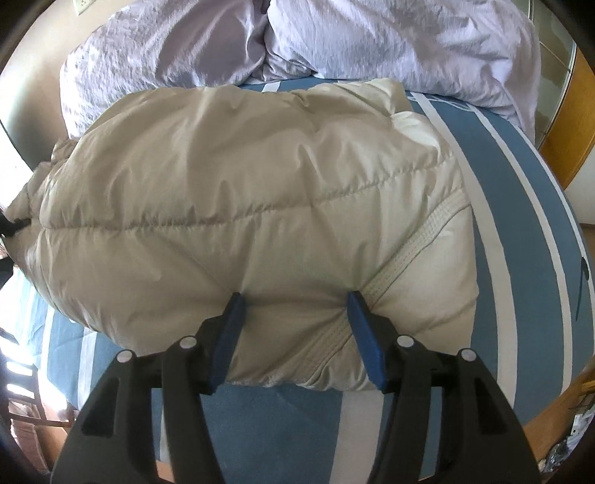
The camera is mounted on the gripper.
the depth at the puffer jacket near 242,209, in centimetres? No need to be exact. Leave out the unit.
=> 11
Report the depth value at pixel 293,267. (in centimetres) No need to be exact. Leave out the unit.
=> 11
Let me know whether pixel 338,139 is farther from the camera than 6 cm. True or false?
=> True
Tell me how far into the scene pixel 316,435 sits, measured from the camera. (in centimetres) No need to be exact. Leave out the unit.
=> 11
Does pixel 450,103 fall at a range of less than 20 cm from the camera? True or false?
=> False
